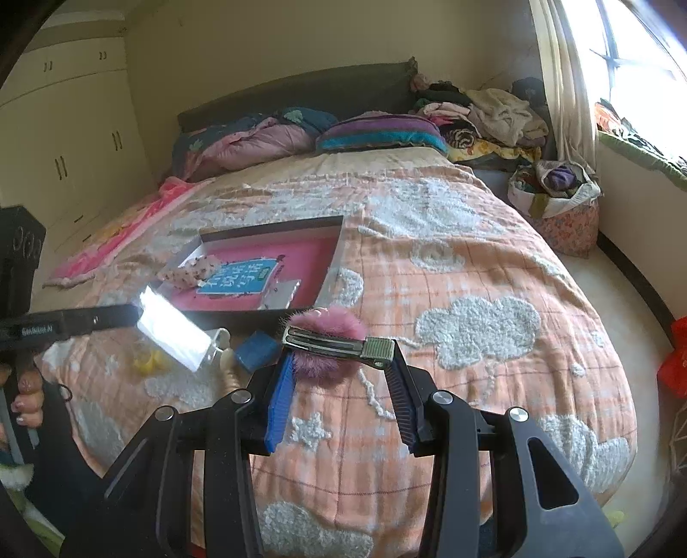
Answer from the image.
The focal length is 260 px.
Query: Pixel [221, 100] is how far from the camera? Tell me briefly.
Result: In camera coordinates, pixel [221, 100] has a depth of 176 cm.
Query: How far away does pixel [489, 163] sit from the point where this was shot? Use a full sentence.
Result: From the viewpoint of this photo, pixel [489, 163] is 131 cm away.
Query: If you measured from the camera, how much farther would pixel [312, 133] be than pixel [335, 161]? Use a full sentence.
Result: The offset in depth of pixel [312, 133] relative to pixel [335, 161] is 25 cm.
Query: What's the distance between pixel [221, 100] and pixel [551, 361]? Use a full sentence.
Result: The vector from pixel [221, 100] to pixel [551, 361] has a length of 264 cm.
Query: Depth estimate for pixel [182, 86], please. Use a full sentence.
Result: As far as I can tell, pixel [182, 86] is 170 cm from the camera.
